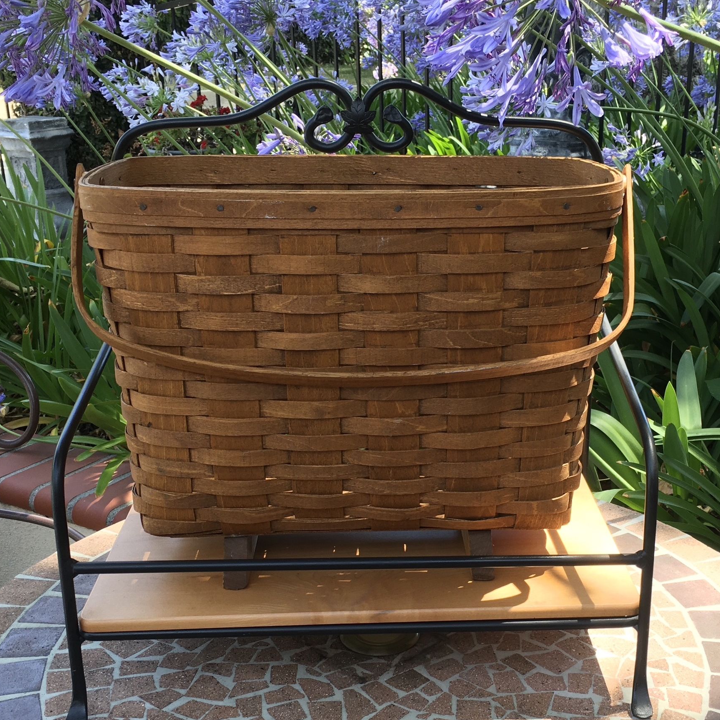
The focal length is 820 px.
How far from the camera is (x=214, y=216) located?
742 millimetres

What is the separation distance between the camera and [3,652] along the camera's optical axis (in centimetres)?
100

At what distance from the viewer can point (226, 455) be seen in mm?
828

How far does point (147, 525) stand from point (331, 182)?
0.51m

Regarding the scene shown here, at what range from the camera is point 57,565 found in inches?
47.2

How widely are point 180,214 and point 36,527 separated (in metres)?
1.52

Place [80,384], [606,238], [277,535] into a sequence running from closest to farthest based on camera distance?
1. [606,238]
2. [277,535]
3. [80,384]

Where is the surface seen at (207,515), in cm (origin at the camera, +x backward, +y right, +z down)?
(-86, -16, 16)

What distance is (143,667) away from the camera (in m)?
0.97

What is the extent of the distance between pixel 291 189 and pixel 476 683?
0.67 m

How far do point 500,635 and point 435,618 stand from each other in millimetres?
185

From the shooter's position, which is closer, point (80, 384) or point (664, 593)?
point (664, 593)

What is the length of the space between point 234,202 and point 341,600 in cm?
45

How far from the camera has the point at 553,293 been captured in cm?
79

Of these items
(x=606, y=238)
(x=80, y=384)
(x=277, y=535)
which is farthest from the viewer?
(x=80, y=384)

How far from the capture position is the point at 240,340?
79 cm

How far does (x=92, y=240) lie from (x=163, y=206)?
99mm

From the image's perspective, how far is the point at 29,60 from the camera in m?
1.35

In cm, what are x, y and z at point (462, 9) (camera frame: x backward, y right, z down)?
(-103, 13, -43)

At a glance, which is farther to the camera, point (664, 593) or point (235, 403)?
point (664, 593)

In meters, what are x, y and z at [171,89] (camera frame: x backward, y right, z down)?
(-2.37, -0.54, -0.78)

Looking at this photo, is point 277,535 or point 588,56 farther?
point 588,56

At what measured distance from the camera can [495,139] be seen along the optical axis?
160cm
